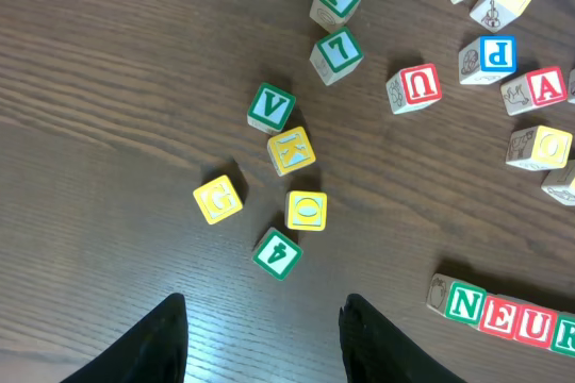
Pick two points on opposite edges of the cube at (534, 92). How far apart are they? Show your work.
Physical size ≈ 3.1 cm
Edge pixels: (528, 72), (539, 108)
Apparent size = √((539 - 528)² + (108 - 72)²) = 38 px
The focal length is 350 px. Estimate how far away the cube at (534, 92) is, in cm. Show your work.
Distance = focal length · physical size / apparent size = 350 · 3.1 / 38 = 28.6 cm
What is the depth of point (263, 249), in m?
0.271
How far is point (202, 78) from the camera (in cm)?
30.3
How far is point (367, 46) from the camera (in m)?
0.307
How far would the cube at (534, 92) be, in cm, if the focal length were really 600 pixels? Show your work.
Distance = focal length · physical size / apparent size = 600 · 3.1 / 38 = 48.9 cm
